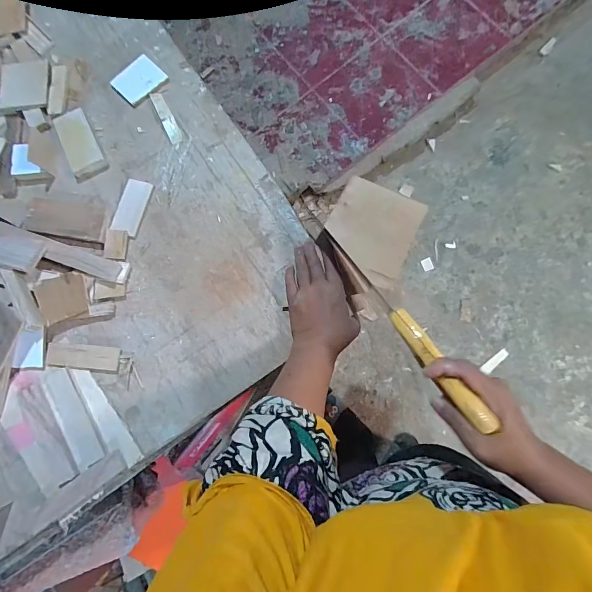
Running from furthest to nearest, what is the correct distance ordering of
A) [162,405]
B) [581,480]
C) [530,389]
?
[530,389] > [162,405] > [581,480]

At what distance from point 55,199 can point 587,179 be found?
1.491 metres

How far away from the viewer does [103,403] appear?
50.5 centimetres

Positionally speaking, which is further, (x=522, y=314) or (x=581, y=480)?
(x=522, y=314)

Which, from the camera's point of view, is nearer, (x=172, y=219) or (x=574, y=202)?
(x=172, y=219)

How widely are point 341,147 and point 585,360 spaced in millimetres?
994

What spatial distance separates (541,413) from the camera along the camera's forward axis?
110.1 cm

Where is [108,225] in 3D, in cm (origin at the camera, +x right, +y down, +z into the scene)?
(-27.8, -10.4, 54.3)

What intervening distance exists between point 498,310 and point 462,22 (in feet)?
3.093

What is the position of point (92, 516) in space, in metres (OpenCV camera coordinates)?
(-0.306, 0.332, 0.553)

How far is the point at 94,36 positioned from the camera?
0.612 meters

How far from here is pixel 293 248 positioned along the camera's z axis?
0.534 metres

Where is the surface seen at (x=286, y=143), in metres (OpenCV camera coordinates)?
(-0.030, -0.493, 1.184)

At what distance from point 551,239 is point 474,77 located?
22.35 inches

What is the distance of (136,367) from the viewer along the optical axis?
51.7cm

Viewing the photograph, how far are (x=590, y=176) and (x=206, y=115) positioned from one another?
1.286 meters

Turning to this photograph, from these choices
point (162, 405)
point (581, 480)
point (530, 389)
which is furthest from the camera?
point (530, 389)

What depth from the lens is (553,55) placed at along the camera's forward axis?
1247mm

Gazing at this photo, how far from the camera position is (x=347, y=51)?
1204 millimetres

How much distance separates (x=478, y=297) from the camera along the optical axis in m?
1.173

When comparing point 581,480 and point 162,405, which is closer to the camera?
point 581,480

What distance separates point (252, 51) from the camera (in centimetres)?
123.4

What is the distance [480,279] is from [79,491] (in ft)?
3.830
